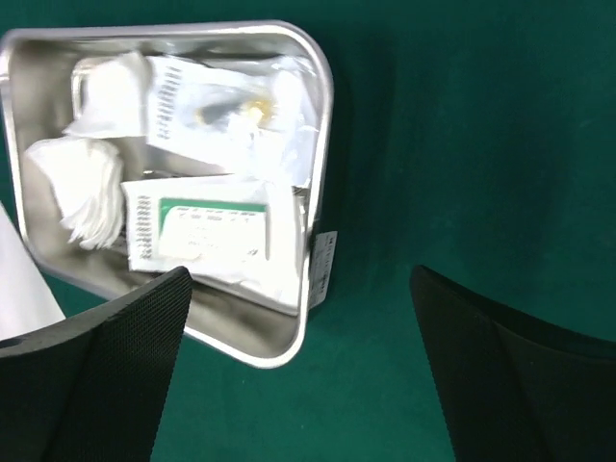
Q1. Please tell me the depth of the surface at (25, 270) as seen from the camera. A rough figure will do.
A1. Somewhere near 382 millimetres.

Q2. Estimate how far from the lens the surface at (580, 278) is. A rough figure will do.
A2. Looks like 146 millimetres.

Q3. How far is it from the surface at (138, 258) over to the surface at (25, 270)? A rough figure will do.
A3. Roughly 223 millimetres in a straight line.

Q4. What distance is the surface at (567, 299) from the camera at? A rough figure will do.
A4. Roughly 150 millimetres from the viewpoint.

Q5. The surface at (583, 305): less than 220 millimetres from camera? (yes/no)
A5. yes

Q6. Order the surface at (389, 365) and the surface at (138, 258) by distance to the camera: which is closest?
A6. That's the surface at (389, 365).

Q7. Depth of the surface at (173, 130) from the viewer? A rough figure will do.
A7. Roughly 212 millimetres from the viewpoint.

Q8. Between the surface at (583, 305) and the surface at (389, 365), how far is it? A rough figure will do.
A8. It comes to 93 millimetres.

